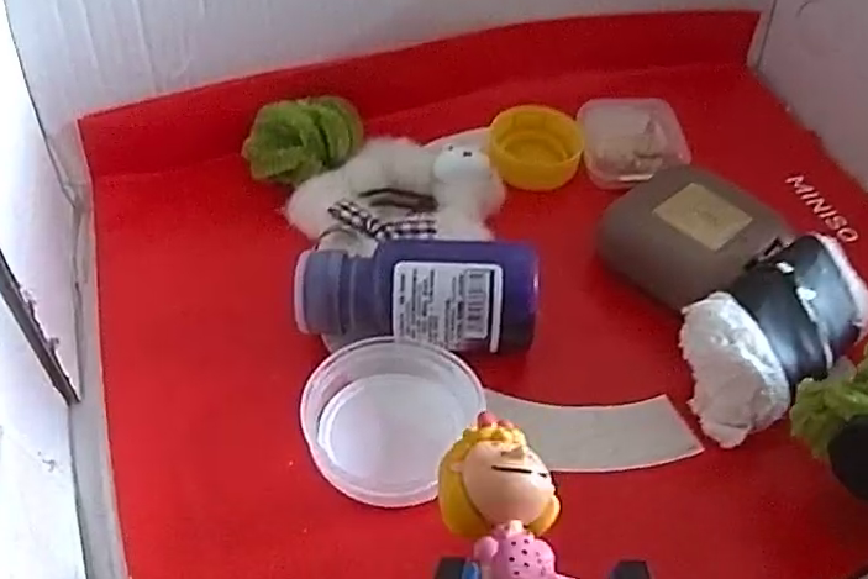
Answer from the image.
Q1. Picture-wise, does getting the bottle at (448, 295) to the small blond doll require moving it down or up?
A1. Down.

Q2. With the gripper camera view in mind, would the bottle be wider than 0.01 meters?
A2. Yep.

